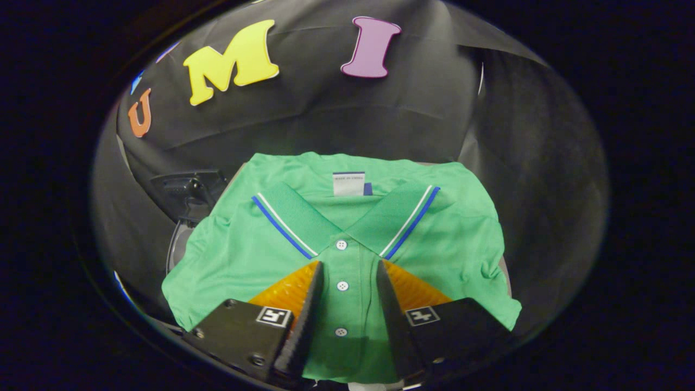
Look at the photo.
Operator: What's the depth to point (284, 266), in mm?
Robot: 121 mm.
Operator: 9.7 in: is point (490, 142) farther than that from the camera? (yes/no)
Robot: Yes.
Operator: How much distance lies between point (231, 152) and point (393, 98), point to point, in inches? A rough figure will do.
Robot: 25 in.
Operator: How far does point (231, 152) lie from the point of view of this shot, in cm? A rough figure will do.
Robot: 56 cm.
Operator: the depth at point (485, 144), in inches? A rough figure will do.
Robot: 16 in.
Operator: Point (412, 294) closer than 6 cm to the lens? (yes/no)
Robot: No.
